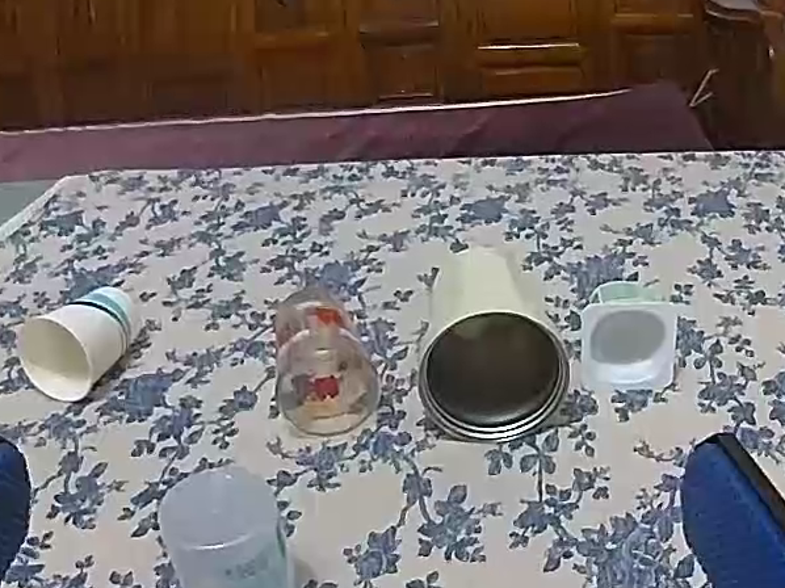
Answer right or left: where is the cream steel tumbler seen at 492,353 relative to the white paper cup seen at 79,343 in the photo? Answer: Right
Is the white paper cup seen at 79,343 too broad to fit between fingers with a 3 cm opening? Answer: Yes
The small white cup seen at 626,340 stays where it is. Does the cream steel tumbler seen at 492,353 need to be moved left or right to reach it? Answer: Right
